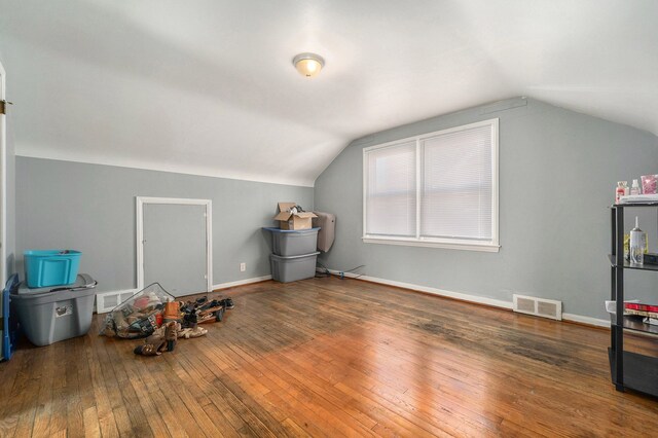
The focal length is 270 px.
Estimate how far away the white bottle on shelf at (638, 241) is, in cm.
177.4
